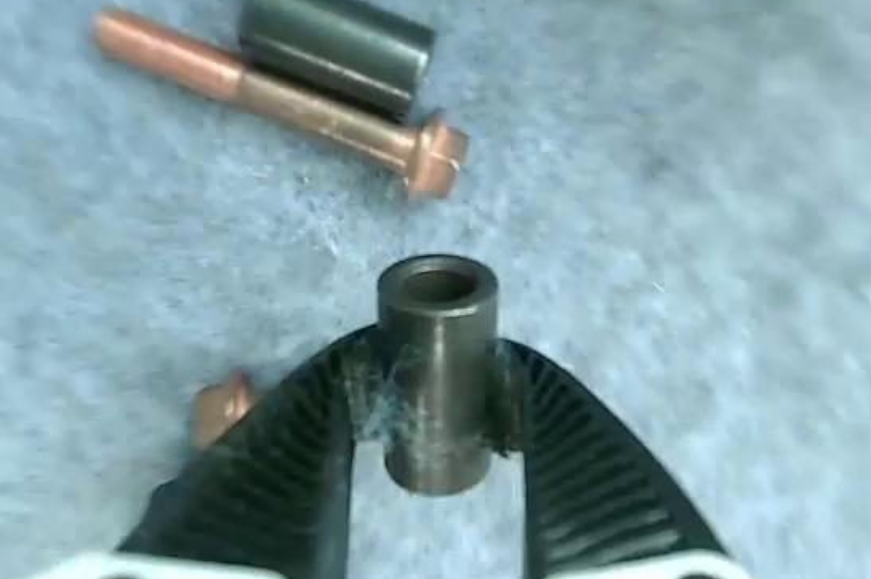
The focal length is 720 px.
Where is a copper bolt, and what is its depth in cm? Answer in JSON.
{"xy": [425, 155], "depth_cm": 13.5}
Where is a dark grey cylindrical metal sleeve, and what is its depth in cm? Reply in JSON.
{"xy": [357, 51], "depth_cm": 13.0}
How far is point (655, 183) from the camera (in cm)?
15.5
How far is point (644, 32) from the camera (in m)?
0.14
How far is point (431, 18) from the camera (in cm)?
14.2
